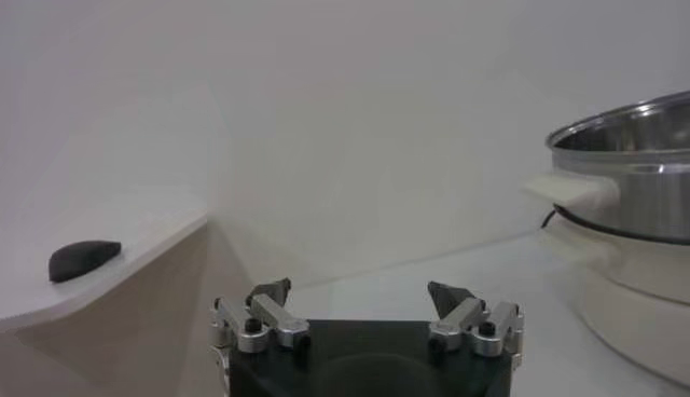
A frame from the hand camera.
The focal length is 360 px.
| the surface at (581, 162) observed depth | 32 cm |
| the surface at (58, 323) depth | 79 cm |
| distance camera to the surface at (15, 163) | 68 cm |
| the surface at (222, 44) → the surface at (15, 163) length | 48 cm |
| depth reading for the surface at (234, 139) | 65 cm |
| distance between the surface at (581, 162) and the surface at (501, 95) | 33 cm |
